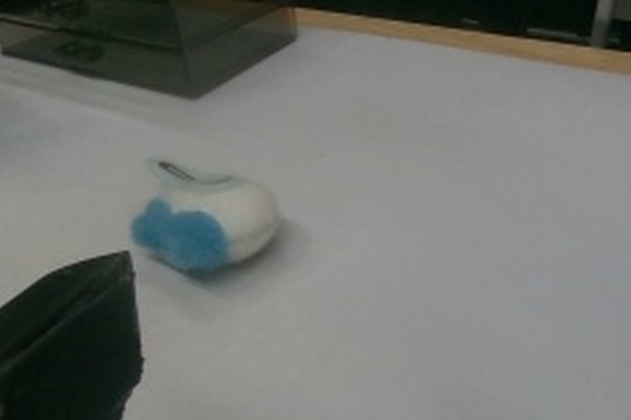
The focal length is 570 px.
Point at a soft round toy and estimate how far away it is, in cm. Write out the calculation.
Location: (207, 223)
Endpoints: (147, 210), (272, 236)
Size in pixels = √((272 - 147)² + (236 - 210)²) = 128 px
Physical size ≈ 5.7 cm
Distance from the camera = focal length · physical size / size in pixels = 570 · 5.7 / 128 = 25.4 cm
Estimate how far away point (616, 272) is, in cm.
24.6
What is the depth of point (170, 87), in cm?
40.5
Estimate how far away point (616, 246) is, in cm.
26.0
